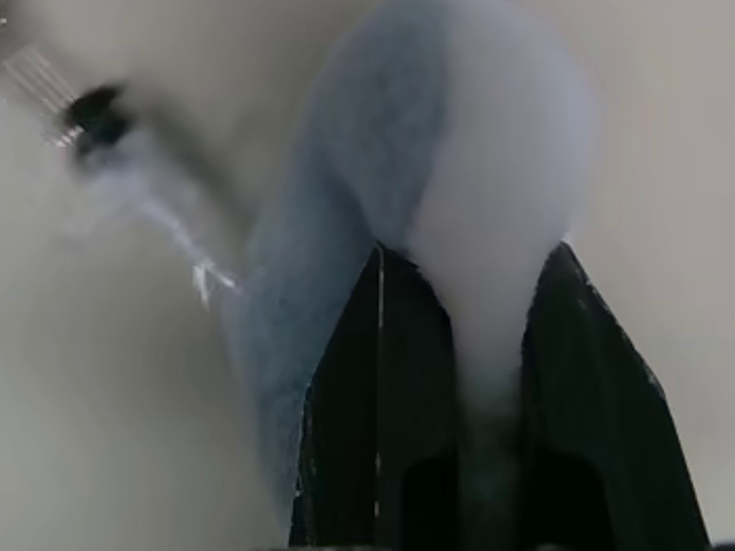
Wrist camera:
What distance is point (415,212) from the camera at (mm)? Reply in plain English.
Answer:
Along the camera's viewing axis, point (415,212) is 108 millimetres out.
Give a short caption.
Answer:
Dark gripper over a soft blue-grey and white object
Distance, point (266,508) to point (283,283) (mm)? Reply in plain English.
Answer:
The distance from point (266,508) to point (283,283) is 47 millimetres.
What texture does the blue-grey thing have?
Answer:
Soft and fuzzy
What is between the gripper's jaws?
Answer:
Part of a soft, pale and blue-grey object is between the jaws.
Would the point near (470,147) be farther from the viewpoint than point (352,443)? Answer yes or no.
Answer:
Yes
